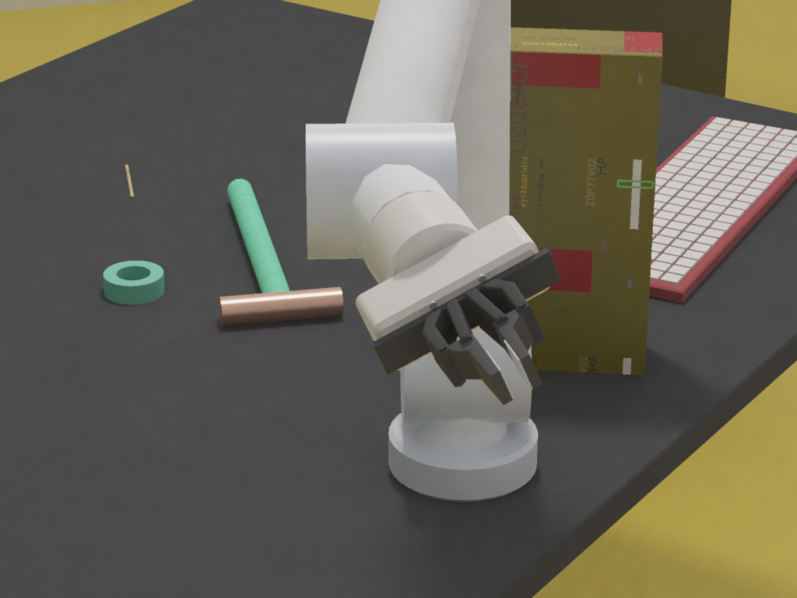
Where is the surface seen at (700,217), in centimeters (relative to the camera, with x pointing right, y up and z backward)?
(29.6, 8.0, -228.0)

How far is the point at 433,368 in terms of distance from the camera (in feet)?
5.856

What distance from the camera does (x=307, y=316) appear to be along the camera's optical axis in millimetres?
2101

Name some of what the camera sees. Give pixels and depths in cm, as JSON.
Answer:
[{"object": "hammer", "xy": [269, 275], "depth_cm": 213.7}]

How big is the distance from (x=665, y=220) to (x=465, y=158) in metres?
0.556

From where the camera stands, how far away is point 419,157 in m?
1.513

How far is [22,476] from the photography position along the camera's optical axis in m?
1.854

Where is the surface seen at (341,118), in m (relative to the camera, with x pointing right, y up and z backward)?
(-0.063, 0.198, -2.563)

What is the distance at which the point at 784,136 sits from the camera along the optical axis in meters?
2.473

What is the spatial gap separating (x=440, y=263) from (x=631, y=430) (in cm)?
53.9

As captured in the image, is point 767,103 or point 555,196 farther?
point 767,103

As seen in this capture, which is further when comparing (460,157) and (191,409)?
(191,409)

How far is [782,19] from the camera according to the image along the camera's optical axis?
526.8 centimetres

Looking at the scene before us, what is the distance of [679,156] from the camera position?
2.423 m

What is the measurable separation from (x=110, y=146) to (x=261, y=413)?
0.626m

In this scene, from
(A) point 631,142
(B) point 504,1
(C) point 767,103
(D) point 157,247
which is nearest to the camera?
(B) point 504,1

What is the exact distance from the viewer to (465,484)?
71.23 inches

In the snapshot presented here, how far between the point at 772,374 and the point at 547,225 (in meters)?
0.262
